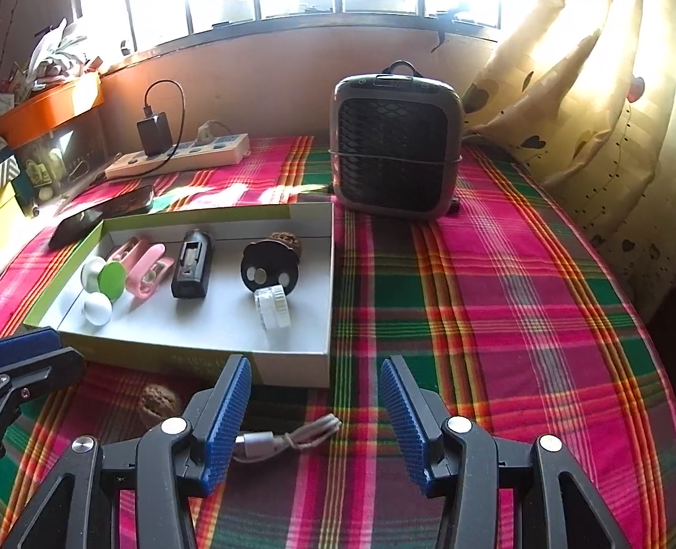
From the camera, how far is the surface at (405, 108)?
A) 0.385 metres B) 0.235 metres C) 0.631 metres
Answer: B
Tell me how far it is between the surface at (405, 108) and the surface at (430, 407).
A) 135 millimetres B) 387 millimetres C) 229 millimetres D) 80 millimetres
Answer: C
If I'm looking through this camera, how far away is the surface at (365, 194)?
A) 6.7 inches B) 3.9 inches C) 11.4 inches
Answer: C
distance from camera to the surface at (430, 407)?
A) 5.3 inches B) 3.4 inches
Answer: B
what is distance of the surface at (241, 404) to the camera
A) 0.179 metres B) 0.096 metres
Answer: B
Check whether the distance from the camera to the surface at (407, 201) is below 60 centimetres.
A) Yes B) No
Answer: A
